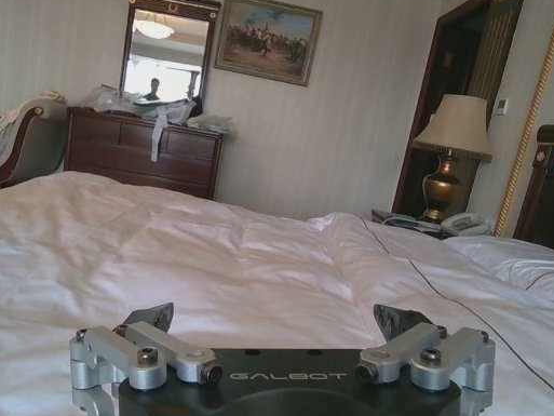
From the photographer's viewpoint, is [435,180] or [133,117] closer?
[435,180]

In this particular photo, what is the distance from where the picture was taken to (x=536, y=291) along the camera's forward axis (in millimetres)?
1318

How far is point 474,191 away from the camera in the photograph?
2.596m

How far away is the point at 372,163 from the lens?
3808 millimetres

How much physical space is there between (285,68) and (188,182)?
4.234 ft

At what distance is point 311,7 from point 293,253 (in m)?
2.952

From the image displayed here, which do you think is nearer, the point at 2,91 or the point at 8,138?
the point at 8,138

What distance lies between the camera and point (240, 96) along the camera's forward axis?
3.632 meters

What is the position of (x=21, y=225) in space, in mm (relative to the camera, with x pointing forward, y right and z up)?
(961, -605, -41)

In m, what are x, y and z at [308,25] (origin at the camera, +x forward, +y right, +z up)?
(3.558, 0.257, 1.523)

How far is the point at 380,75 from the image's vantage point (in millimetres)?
3679

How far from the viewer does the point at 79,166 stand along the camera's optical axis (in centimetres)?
315.7

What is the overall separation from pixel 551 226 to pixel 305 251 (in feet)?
4.096

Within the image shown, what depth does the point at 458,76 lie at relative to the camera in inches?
140.49

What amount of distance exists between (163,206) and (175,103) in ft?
6.341

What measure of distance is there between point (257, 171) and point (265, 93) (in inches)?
26.39

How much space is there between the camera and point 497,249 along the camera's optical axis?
1636 millimetres

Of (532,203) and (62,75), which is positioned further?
(62,75)

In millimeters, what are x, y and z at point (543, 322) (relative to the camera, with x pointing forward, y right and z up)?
(791, 487, -210)

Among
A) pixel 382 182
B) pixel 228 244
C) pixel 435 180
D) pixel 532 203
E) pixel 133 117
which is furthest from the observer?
pixel 382 182

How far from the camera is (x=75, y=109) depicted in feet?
10.125

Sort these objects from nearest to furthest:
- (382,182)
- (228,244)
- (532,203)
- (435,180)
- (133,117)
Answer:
(228,244)
(532,203)
(435,180)
(133,117)
(382,182)

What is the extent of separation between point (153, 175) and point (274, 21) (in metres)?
1.633
